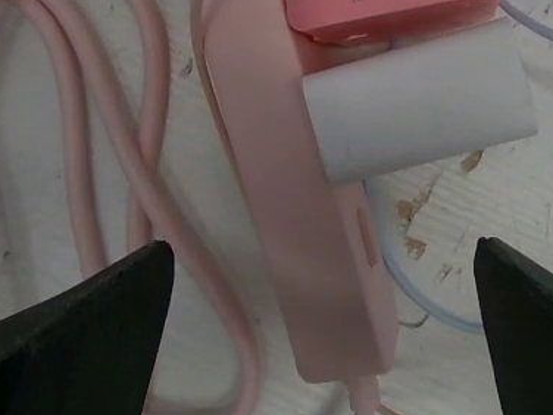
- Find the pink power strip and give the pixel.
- (274, 121)
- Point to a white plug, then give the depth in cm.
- (421, 106), 14 cm
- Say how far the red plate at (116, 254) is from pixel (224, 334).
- Not found
